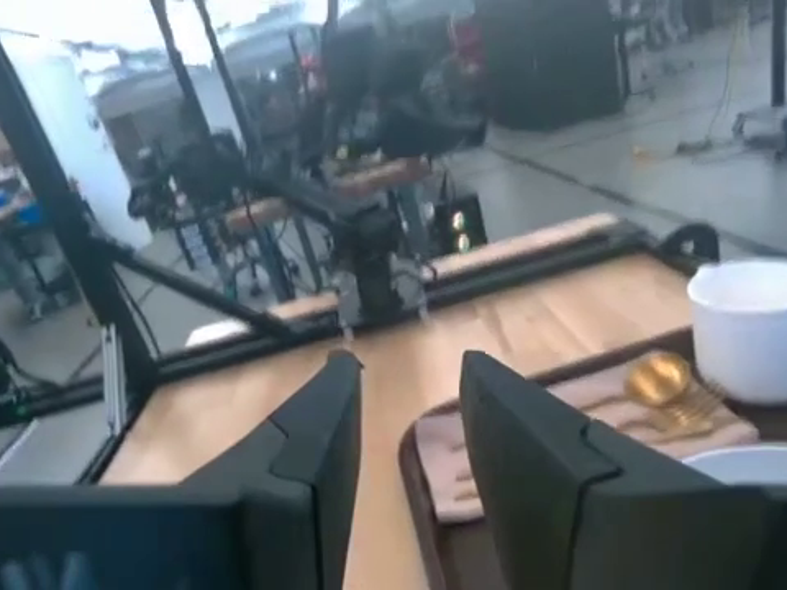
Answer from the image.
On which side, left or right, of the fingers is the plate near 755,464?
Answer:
right
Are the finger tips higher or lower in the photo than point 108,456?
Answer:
higher
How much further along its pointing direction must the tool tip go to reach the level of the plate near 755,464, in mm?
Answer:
132mm
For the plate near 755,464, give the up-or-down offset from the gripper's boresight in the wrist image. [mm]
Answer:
down by 127mm
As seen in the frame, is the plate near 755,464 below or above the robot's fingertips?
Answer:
below
